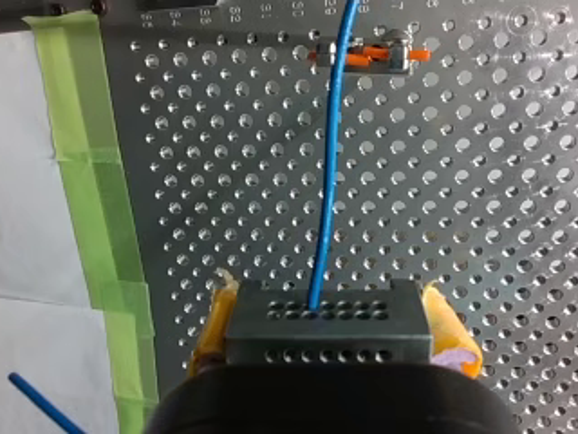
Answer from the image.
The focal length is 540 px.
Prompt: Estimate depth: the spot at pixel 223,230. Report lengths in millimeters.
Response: The estimated depth of the spot at pixel 223,230 from the camera is 392 millimeters.

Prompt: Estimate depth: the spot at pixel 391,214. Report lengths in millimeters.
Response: The estimated depth of the spot at pixel 391,214 from the camera is 359 millimeters.

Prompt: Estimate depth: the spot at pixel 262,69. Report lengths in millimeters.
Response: The estimated depth of the spot at pixel 262,69 from the camera is 350 millimeters.

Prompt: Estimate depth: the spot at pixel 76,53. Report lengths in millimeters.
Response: The estimated depth of the spot at pixel 76,53 from the camera is 378 millimeters.

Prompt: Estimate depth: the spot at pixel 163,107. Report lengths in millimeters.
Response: The estimated depth of the spot at pixel 163,107 from the camera is 374 millimeters.

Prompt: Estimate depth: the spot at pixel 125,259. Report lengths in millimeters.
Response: The estimated depth of the spot at pixel 125,259 from the camera is 419 millimeters.

